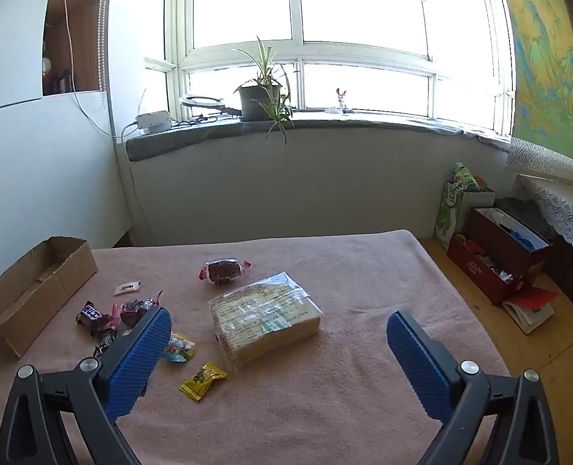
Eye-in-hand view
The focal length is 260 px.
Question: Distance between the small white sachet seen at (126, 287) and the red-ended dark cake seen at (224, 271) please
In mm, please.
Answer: 168

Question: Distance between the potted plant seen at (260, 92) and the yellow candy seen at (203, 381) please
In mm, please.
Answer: 755

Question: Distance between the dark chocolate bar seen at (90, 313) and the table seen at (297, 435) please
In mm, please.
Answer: 306

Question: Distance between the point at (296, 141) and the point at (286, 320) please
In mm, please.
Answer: 619

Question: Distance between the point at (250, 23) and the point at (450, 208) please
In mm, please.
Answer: 1420

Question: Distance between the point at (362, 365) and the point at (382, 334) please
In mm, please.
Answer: 52

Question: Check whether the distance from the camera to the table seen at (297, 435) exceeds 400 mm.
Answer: No

